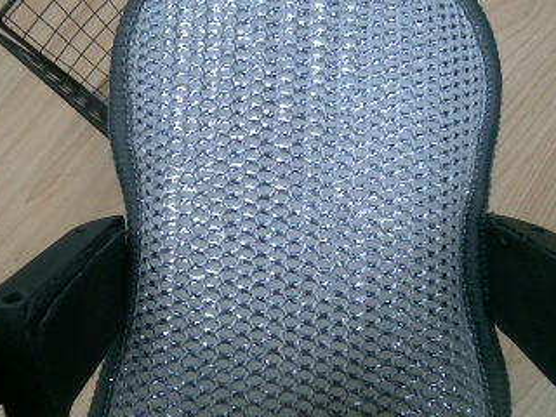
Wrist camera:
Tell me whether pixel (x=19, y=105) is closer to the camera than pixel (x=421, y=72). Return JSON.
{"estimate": false}
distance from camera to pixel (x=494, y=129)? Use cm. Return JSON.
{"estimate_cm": 8.6}
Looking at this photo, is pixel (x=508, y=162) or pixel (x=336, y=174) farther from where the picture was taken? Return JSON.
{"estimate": "pixel (x=508, y=162)"}
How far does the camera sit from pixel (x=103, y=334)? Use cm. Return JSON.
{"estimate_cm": 7.4}
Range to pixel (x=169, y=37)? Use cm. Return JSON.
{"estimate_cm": 7.9}
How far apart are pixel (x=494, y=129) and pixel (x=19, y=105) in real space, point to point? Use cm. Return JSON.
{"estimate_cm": 32.6}
